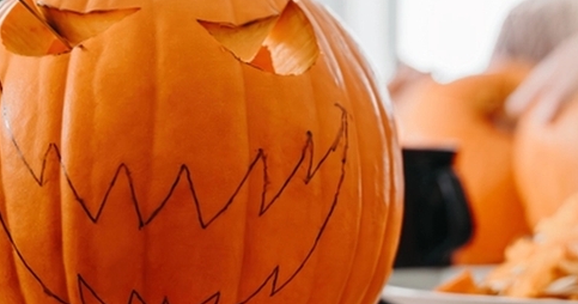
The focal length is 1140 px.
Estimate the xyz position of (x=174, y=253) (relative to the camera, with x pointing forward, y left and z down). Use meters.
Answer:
(0.62, 0.06, 0.06)

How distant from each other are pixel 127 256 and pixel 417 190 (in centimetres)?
47

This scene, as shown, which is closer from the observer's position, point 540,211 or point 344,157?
point 344,157

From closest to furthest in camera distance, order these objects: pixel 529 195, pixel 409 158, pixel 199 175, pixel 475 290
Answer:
pixel 199 175 < pixel 475 290 < pixel 409 158 < pixel 529 195

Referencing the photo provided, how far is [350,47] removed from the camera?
2.39ft

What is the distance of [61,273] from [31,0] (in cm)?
18

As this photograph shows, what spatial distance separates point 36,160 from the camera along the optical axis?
2.08ft

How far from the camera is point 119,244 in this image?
2.04ft

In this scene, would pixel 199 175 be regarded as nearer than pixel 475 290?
Yes

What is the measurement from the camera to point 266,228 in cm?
64

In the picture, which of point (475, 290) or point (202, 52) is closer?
point (202, 52)

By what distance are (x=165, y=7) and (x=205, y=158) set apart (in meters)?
0.10

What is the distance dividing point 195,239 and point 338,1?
493cm

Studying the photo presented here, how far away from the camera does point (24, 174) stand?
636mm

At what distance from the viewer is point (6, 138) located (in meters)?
0.64

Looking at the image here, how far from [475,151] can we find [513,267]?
0.43 metres

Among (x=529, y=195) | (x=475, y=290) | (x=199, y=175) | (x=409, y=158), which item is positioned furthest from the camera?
(x=529, y=195)

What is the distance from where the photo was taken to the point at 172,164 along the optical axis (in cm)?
62

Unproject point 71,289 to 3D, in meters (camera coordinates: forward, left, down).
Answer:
(0.63, 0.12, 0.08)

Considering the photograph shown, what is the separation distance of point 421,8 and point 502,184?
14.3 ft

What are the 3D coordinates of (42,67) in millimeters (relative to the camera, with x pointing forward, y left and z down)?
(650, 141, -48)

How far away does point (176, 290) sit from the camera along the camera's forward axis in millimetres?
626

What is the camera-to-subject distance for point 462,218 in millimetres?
1062
